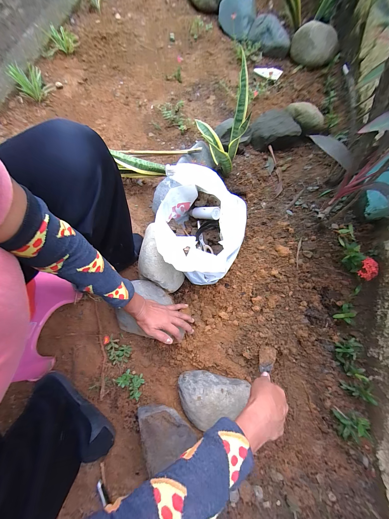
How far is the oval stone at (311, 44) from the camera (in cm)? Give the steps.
Opposite edges: (290, 43), (338, 43)
True span: about 22.0 cm
Span in the image = 338 - 290 = 48 px
Focal length: about 200 px
Distance = focal length * true span / span in the image = 200 * 22.0 / 48 = 91.7 cm
